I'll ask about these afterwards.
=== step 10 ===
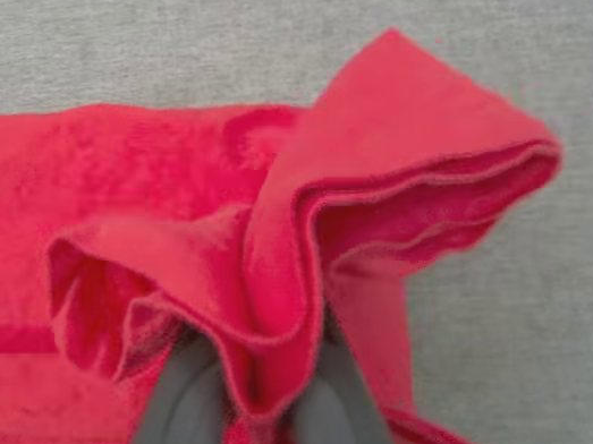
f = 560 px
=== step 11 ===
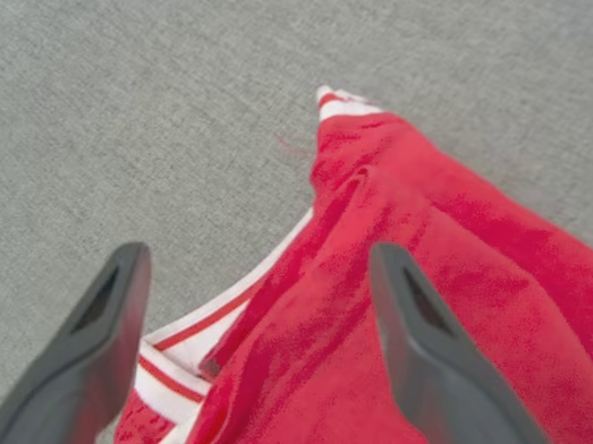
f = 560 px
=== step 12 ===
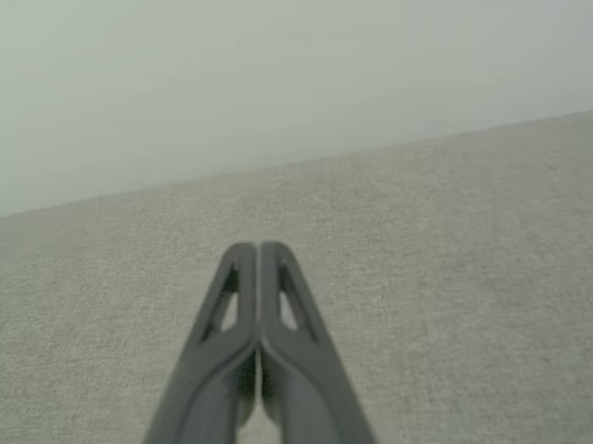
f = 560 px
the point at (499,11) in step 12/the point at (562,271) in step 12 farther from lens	The point at (499,11) in step 12.
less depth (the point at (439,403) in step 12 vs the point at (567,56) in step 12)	The point at (439,403) in step 12.
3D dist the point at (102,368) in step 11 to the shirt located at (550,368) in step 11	103 millimeters.
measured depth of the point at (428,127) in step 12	632 millimeters.
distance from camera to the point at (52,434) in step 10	162 millimeters.
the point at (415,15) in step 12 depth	575 millimeters.
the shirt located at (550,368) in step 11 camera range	133 millimeters.
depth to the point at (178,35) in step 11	247 millimeters.
